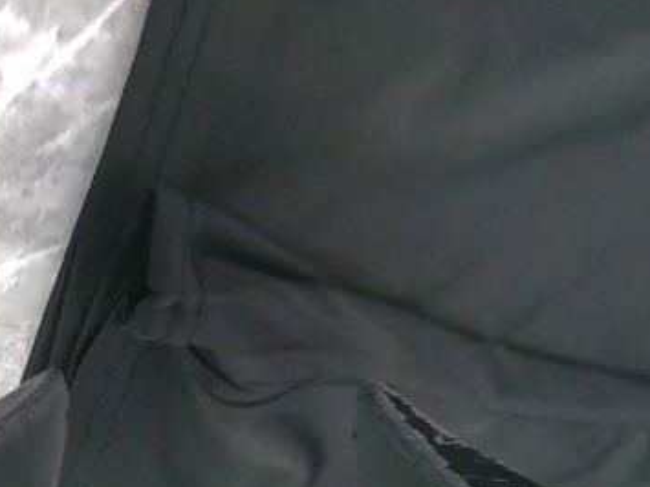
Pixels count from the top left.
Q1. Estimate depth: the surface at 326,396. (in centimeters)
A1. 26.4

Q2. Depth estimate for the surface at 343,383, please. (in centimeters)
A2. 26.4

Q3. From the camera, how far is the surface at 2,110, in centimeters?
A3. 17.8

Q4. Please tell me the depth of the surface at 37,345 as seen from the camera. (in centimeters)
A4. 20.5

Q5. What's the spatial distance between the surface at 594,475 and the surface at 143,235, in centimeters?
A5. 25.2

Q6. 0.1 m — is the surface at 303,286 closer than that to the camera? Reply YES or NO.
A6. NO

